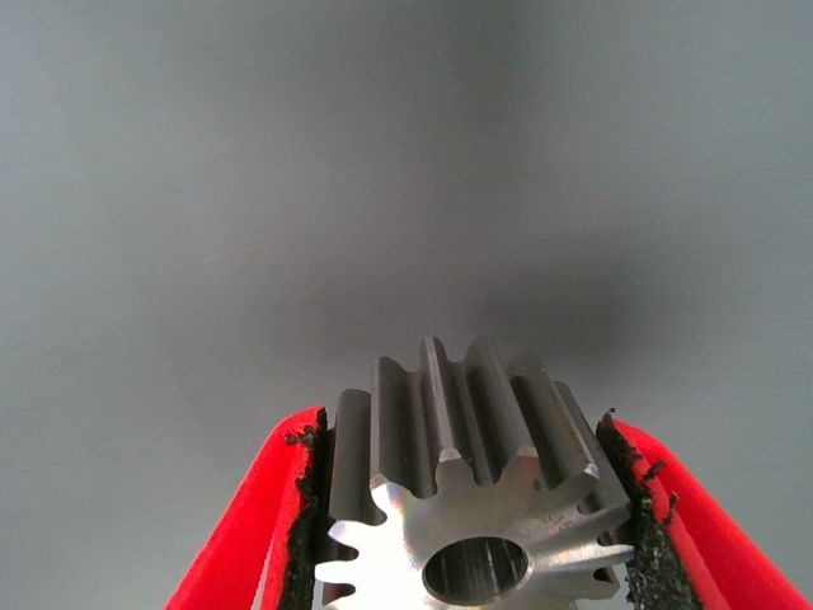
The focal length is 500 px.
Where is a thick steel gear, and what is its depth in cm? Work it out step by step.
Position in the image: (478, 496)
Endpoints: (332, 474), (614, 474)
Size in the image = 614 − 332 = 282 px
Real size ≈ 4.3 cm
Distance from the camera = focal length × real size ÷ size in the image = 500 × 4.3 ÷ 282 = 7.6 cm
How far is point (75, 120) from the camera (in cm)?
10.9
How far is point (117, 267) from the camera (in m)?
0.126
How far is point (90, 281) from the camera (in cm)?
12.7
